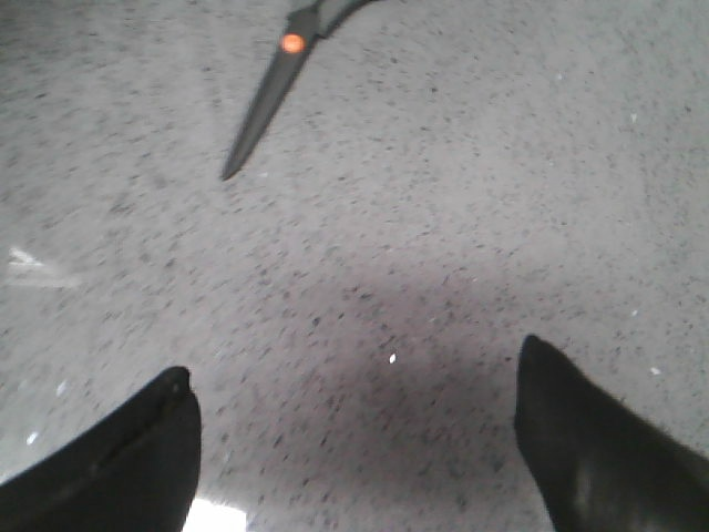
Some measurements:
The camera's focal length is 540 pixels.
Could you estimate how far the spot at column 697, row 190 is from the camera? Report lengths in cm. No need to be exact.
30
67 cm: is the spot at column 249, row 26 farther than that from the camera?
No
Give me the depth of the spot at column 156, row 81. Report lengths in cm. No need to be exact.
28
